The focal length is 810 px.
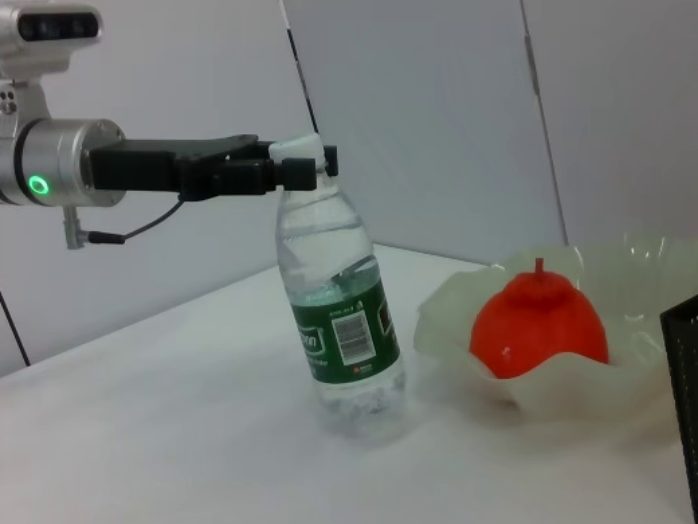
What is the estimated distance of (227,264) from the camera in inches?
39.03

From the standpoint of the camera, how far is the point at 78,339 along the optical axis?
92.3cm

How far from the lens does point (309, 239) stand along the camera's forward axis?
504mm

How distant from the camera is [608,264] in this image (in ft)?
1.985

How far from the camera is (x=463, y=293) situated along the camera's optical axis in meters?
0.604

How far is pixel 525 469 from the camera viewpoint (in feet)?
1.511

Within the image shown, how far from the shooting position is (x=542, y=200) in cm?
69.8

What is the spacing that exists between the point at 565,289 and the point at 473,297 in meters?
0.093

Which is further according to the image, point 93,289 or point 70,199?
point 93,289

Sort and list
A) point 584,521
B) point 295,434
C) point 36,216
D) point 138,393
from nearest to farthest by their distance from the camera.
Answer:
point 584,521
point 295,434
point 138,393
point 36,216

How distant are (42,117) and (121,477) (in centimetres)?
25.4

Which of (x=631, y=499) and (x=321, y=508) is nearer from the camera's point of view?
(x=631, y=499)

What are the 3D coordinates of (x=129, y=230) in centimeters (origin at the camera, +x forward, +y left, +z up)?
(93.1, 25.0, 3.6)

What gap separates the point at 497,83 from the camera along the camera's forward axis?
0.692 m

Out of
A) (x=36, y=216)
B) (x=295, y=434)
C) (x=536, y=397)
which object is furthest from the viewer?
(x=36, y=216)

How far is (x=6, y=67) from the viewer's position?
1.614ft

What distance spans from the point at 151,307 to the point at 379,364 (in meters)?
0.502

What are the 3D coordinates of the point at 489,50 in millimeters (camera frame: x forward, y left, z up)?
(685, -118, 178)

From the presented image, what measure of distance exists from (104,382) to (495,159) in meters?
0.421

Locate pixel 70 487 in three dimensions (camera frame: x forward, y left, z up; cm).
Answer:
(58.8, 19.9, -16.1)

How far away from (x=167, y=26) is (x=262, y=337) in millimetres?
378

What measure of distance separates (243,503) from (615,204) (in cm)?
35.4

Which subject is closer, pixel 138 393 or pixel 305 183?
pixel 305 183
